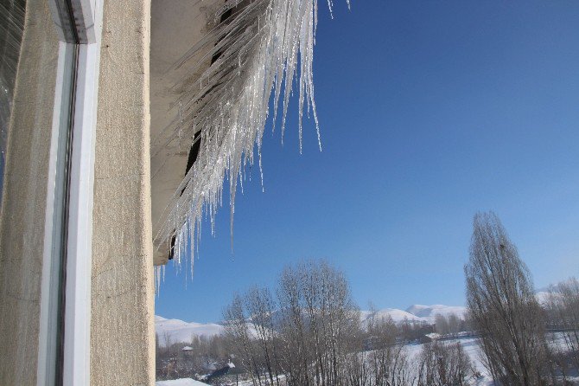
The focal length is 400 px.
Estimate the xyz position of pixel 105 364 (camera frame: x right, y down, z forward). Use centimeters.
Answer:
(-21, 20, 46)

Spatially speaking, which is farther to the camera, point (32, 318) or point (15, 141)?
point (15, 141)

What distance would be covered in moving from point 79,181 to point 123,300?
15 centimetres

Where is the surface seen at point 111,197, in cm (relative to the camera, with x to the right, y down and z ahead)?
(-23, 1, 53)

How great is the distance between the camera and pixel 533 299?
16.7 meters

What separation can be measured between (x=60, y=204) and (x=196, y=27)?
940 mm

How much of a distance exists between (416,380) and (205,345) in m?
52.9

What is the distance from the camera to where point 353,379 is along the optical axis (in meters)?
18.6

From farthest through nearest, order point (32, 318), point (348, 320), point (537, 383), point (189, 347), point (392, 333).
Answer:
1. point (189, 347)
2. point (392, 333)
3. point (348, 320)
4. point (537, 383)
5. point (32, 318)

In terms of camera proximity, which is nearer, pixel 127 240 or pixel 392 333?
pixel 127 240

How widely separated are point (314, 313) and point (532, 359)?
9276mm

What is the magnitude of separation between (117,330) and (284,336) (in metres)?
21.0

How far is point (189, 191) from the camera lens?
5.07 ft

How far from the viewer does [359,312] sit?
845 inches

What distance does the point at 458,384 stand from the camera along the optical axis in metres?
22.0

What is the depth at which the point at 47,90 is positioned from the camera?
51 cm

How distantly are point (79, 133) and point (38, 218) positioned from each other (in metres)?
0.11

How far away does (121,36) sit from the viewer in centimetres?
63

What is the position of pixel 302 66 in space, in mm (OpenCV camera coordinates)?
(38, -360, 1144)

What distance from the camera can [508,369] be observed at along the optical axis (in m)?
15.7

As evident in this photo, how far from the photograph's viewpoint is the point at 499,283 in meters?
17.2

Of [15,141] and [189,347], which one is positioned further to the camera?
[189,347]

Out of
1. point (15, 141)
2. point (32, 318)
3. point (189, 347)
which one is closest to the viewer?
point (32, 318)
